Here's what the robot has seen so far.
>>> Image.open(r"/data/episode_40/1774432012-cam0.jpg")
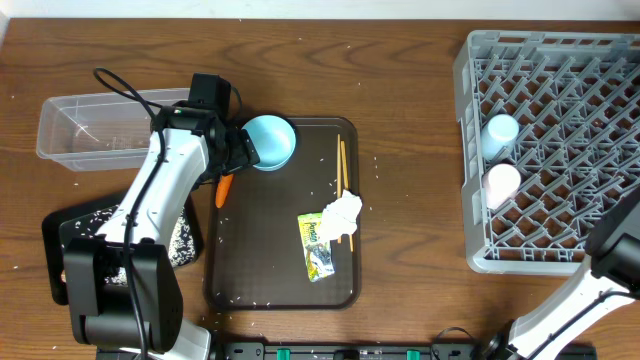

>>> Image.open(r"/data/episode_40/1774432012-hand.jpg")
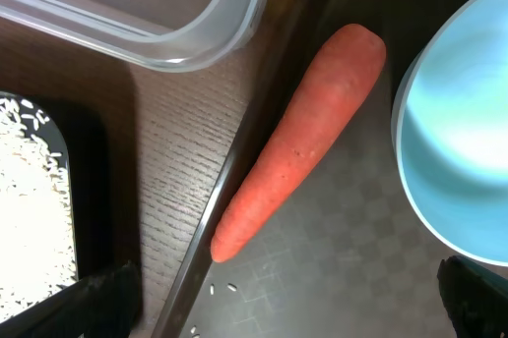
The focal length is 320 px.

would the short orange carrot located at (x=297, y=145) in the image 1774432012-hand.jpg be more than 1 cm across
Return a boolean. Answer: true
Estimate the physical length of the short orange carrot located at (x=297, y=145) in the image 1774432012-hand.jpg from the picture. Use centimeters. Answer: 13.5 cm
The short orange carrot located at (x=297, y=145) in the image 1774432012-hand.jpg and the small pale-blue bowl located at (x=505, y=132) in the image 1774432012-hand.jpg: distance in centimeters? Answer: 11.4 cm
